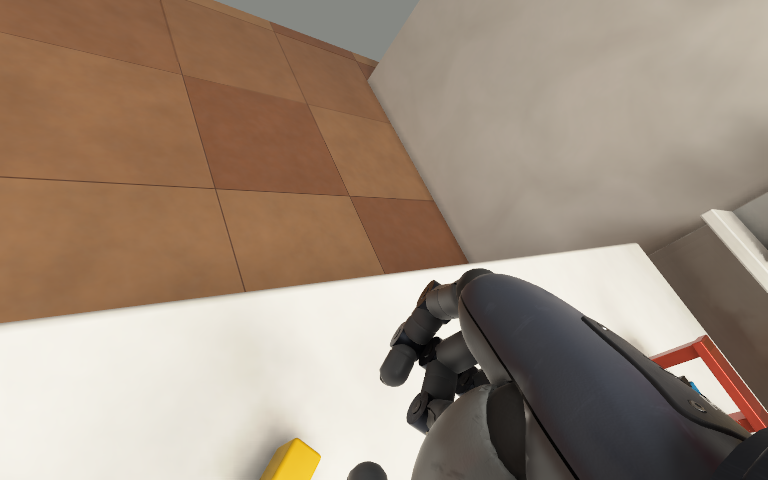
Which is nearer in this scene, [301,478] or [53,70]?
[301,478]

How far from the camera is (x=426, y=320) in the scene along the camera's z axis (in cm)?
18.2

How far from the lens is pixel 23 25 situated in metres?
1.305

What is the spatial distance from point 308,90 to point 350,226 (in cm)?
90.0

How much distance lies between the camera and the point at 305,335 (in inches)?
13.91

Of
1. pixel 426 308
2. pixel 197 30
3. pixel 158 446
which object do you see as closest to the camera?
pixel 426 308

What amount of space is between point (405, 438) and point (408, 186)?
183.1 centimetres

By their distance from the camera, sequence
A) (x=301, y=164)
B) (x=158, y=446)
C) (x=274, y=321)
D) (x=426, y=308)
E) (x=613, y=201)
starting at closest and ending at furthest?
(x=426, y=308), (x=158, y=446), (x=274, y=321), (x=613, y=201), (x=301, y=164)

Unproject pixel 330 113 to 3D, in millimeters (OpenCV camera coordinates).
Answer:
(-287, -680, 2087)

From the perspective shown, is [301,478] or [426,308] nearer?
[426,308]

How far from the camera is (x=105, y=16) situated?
1.545 metres

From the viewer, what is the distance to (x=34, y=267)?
3.074ft

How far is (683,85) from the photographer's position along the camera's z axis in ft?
4.436

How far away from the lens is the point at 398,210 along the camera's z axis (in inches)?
76.21

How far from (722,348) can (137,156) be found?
6.553 feet

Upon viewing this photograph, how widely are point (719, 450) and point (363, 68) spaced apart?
9.383ft

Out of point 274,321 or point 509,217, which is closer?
point 274,321

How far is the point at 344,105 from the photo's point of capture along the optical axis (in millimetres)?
2221

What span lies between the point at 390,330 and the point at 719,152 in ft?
4.796

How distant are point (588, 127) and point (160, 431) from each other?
1.751m

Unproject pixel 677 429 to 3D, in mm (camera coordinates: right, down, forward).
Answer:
(51, 33, 68)

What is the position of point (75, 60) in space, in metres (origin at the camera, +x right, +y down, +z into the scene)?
(-1.068, -0.621, 1.344)

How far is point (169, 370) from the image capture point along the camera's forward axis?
27.6 centimetres
